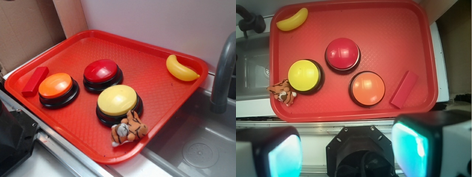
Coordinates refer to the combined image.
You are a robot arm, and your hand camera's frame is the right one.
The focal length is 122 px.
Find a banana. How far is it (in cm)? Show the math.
Position in the image: (292, 19)
Edge pixels: (280, 29), (308, 13)
Size in the image = √((308 − 280)² + (29 − 13)²) = 32 px
Physical size ≈ 8.9 cm
Depth = focal length × physical size ÷ size in the image = 122 × 8.9 ÷ 32 = 33.9 cm
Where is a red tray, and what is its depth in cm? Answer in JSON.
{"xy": [390, 33], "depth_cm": 33.6}
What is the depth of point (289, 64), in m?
0.323
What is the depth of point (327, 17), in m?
0.333
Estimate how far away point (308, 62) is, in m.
0.290
